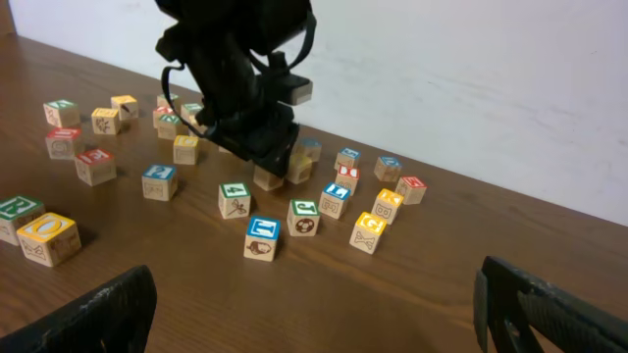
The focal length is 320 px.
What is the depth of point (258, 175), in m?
0.43
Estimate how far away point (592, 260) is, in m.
0.44
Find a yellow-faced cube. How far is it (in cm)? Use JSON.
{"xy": [49, 235], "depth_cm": 26.2}
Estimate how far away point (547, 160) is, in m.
0.54
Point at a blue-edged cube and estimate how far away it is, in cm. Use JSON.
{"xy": [262, 231], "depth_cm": 31.5}
